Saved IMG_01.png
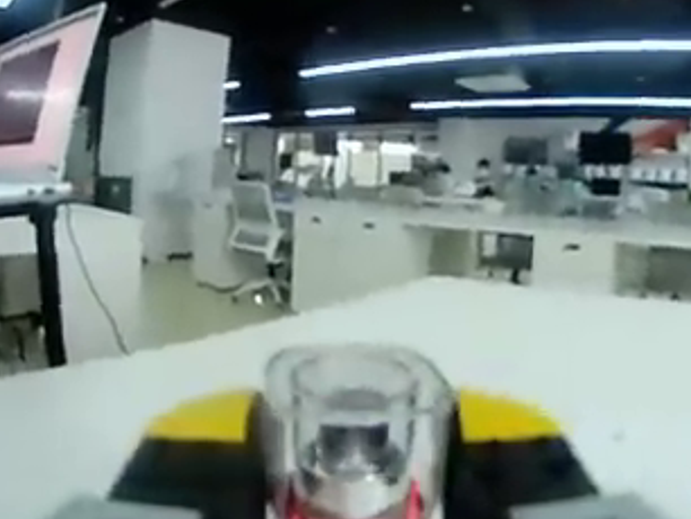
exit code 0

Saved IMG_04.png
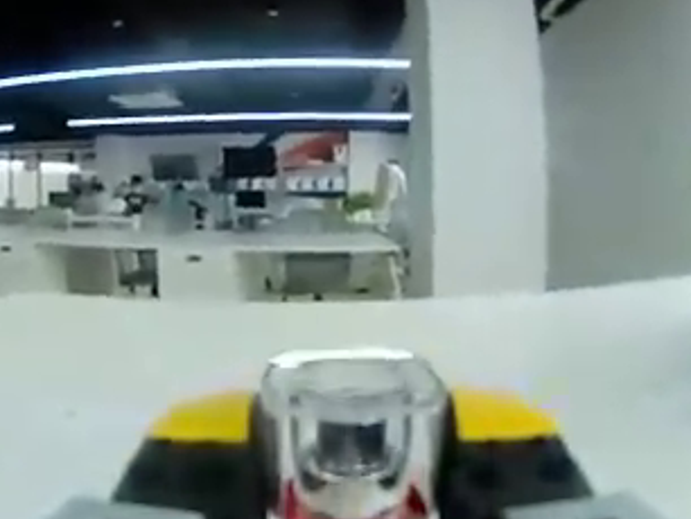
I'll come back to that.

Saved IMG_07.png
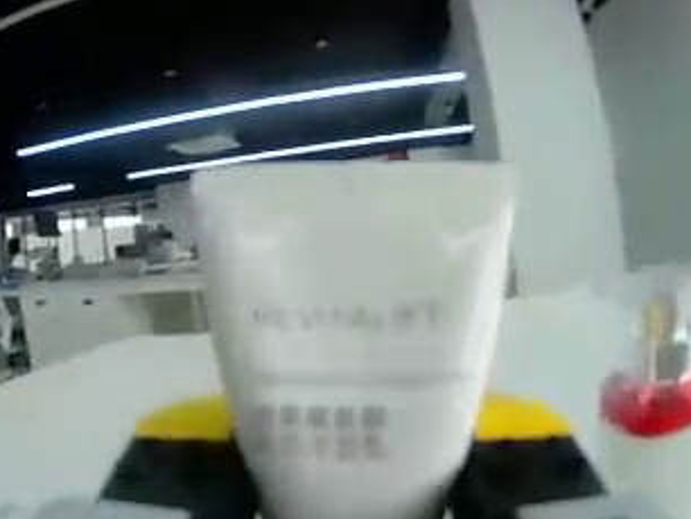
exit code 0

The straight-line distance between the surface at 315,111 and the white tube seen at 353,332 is 16.2 feet.
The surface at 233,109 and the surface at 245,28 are 3.9 feet apart.
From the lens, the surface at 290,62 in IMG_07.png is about 12.8 feet away.
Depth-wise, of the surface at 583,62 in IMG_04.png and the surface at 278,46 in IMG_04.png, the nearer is the surface at 583,62 in IMG_04.png.
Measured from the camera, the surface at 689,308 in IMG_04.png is 2.4 feet away.
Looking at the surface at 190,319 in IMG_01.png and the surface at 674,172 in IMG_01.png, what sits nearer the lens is the surface at 190,319 in IMG_01.png.
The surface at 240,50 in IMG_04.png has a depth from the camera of 14.2 feet.
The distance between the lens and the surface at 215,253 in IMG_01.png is 12.1 feet.
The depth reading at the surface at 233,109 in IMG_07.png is 14.3 feet.
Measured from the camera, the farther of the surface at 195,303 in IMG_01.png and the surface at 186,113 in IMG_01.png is the surface at 186,113 in IMG_01.png.
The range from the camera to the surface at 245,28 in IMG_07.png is 10.6 feet.
